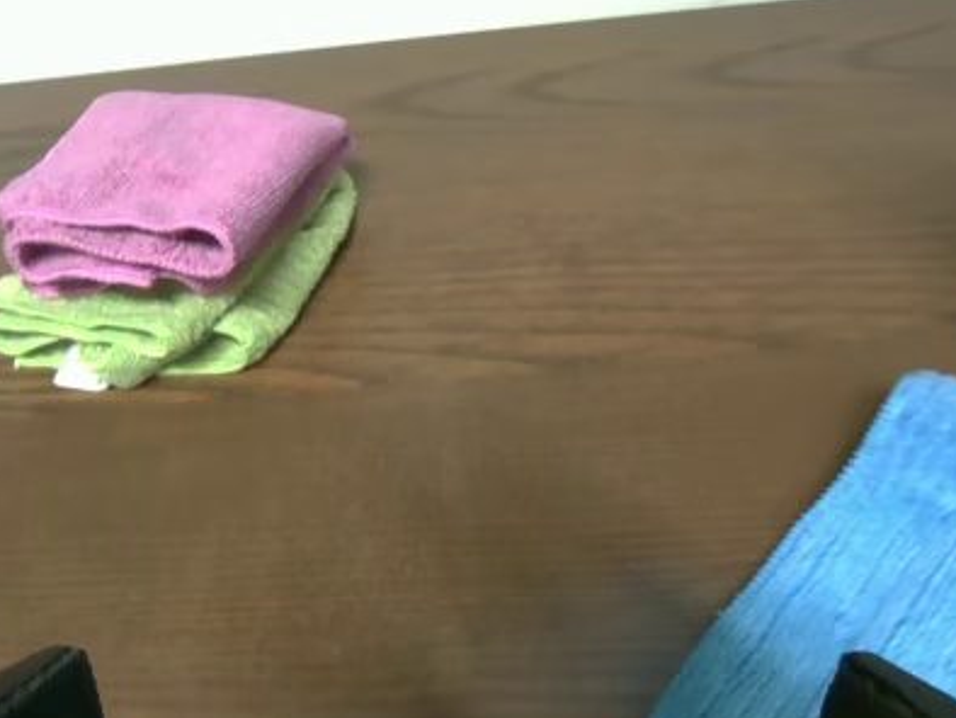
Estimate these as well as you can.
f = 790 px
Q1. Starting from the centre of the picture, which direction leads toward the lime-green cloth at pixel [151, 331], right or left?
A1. Left

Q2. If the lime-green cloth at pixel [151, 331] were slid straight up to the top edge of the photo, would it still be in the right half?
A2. No

